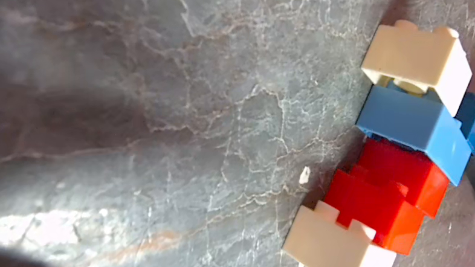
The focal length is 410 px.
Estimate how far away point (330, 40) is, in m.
0.15
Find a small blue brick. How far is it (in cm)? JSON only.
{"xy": [406, 118], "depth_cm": 16.5}
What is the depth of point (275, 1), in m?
0.12
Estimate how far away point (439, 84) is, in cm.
15.2
